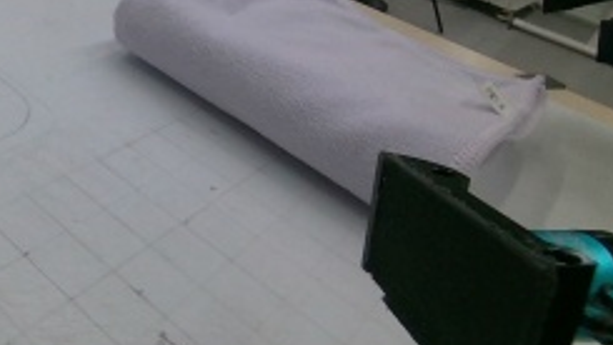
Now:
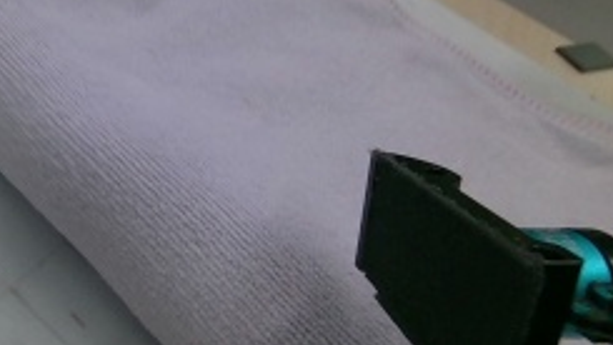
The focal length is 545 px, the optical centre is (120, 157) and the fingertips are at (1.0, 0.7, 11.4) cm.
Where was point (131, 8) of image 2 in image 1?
[226, 11]
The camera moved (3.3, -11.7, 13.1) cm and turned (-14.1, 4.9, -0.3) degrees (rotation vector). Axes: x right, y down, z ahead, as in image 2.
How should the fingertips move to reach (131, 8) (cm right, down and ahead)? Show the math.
Match in image 1: (226, 11)
Lens distortion: small
Corrected for the turn = (226, 11) rotated by (14.1, -4.9, 0.3) degrees = (188, -143)
Shift in y = -143 − 8 = -151 px
Pixels from centre = -143 − 157 = -300 px
Depth = (focal length × move down − pixels from centre × move ahead) ÷ shift = (545 × (-11.7) − (-300) × 13.1) ÷ (-151) = (-6376.5 − (-3930)) ÷ (-151) = -2446.5 ÷ (-151) = 16.2 cm
Right of the camera = (x − centre x) × depth ÷ focal length = (131 − 120) × 16.2 ÷ 545 = 0.3 cm
Down from the camera = (y − centre y) × depth ÷ focal length = (8 − 157) × 16.2 ÷ 545 = -4.4 cm
From the fingertips = (right, down, depth) − fingertips = (0.3, -4.4, 16.2) − (1.0, 0.7, 11.4) = (-0.7, -5.1, 4.8) cm
Would the fingertips close on that exact spot? no
